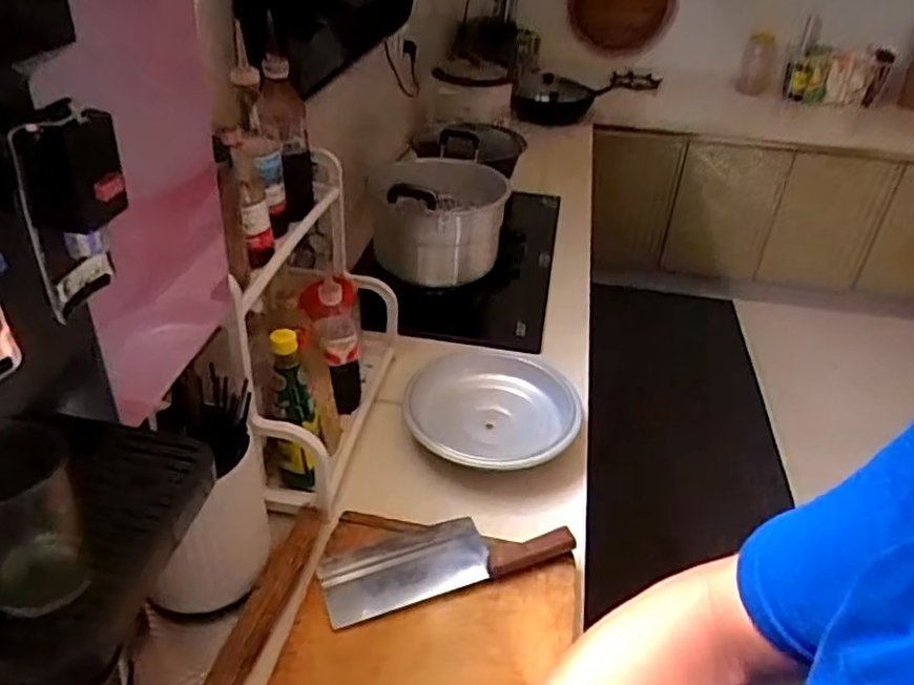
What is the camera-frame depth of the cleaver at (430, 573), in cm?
85.9
